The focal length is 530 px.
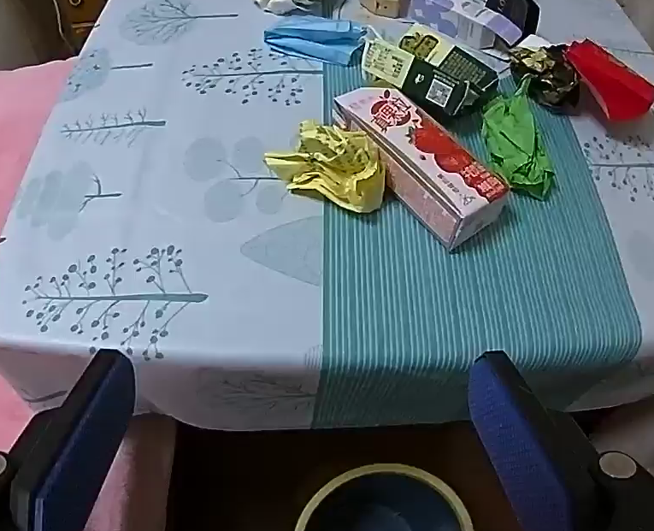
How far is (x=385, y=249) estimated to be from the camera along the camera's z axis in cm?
37.3

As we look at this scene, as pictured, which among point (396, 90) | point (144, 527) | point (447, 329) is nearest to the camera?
point (447, 329)

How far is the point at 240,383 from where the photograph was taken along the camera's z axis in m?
0.347

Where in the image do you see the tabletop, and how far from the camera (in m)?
(150,256), 0.360 m

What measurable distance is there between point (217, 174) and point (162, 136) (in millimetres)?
69

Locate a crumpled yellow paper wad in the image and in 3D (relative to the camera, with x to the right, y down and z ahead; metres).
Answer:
[330,167], at (0.003, -0.069, 0.365)

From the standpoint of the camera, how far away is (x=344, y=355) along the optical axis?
0.331 meters

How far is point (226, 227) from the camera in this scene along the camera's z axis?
0.376 meters

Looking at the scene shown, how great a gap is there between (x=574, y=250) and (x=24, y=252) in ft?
1.405

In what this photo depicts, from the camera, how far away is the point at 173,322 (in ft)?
1.098

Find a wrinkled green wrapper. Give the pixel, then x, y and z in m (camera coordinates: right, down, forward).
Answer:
[518, 145], at (0.147, -0.089, 0.374)

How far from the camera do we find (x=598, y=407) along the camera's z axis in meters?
0.424

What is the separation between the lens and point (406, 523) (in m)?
0.874

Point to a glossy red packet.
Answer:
(616, 81)

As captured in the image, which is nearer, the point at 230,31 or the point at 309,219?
the point at 309,219

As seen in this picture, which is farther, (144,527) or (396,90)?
(144,527)

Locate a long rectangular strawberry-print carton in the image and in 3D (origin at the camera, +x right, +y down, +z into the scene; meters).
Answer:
[428, 162], at (0.072, -0.071, 0.359)

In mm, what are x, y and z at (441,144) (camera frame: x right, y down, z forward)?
(85, -88, 371)

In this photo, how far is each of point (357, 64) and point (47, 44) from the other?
1.262 meters

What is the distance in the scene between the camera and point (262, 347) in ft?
1.085

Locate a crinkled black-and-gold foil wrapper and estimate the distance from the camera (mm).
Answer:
(548,73), 429 mm

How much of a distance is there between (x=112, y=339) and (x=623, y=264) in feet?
1.271

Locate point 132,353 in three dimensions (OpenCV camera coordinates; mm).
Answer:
(-126, 59, 323)
